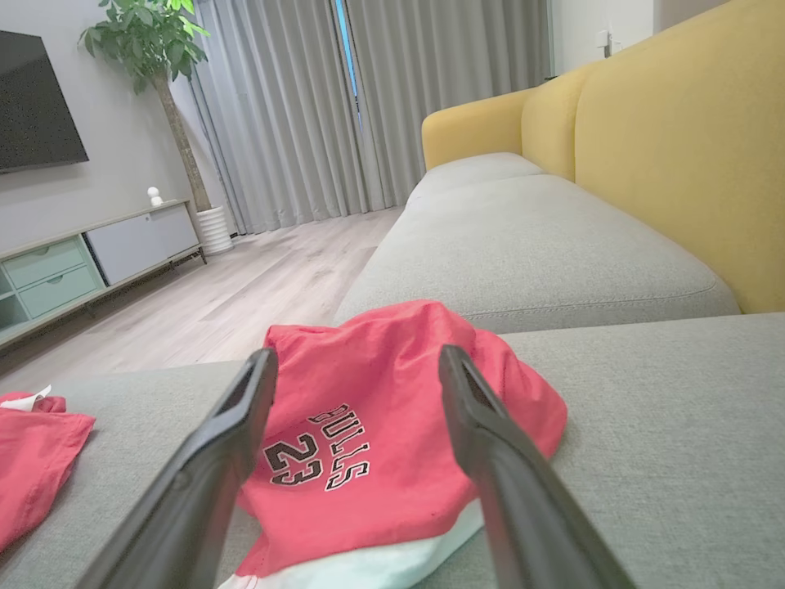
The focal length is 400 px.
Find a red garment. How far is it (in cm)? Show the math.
Position in the image: (356, 485)
Opposite edges: (368, 312), (409, 539)
Apparent span = sqrt((409 - 368)^2 + (539 - 312)^2) = 231 px
Real span ≈ 13.6 cm
Depth = focal length * real span / apparent span = 400 * 13.6 / 231 = 23.5 cm
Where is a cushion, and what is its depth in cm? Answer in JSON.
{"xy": [513, 248], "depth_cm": 65.6}
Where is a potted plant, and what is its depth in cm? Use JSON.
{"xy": [145, 33], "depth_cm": 267.3}
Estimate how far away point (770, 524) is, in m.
0.18
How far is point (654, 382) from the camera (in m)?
0.29
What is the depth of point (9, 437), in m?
0.33
